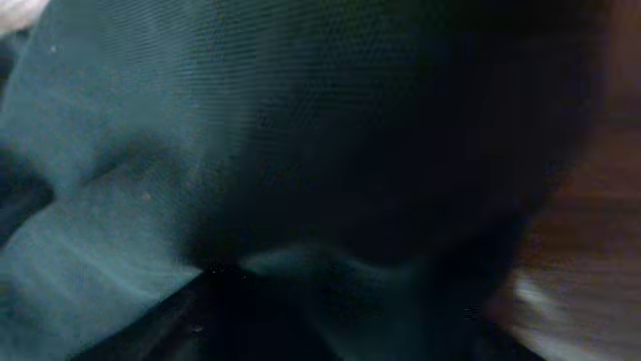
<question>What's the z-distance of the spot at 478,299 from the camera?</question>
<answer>8.7 centimeters</answer>
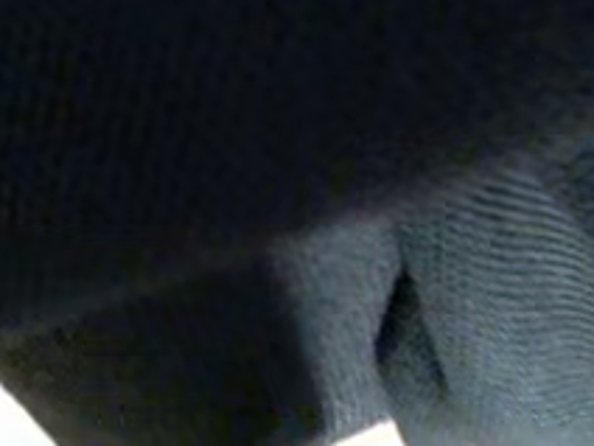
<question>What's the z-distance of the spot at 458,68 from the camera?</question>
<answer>7.1 centimeters</answer>
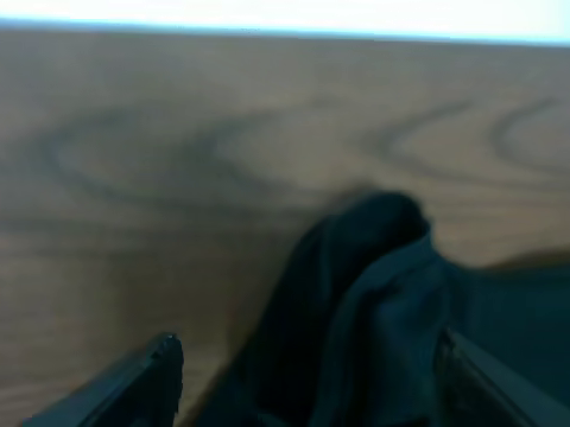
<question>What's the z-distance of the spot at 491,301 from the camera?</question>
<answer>20.7 centimeters</answer>
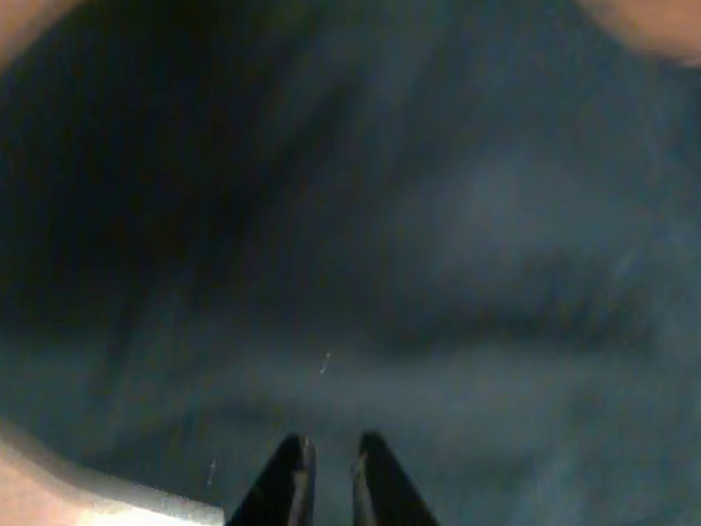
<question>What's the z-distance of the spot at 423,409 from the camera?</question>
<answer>20.4 centimeters</answer>
